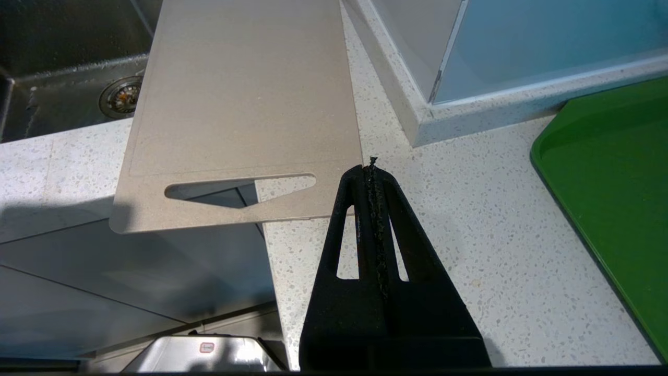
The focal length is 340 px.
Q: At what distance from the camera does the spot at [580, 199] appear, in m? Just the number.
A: 0.333
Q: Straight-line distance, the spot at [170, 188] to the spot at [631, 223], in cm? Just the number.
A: 45.3
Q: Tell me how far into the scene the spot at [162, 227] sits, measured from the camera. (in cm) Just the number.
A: 31.8
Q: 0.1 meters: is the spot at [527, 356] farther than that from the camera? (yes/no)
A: Yes.
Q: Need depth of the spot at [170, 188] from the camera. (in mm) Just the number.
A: 338
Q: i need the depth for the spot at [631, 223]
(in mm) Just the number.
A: 320
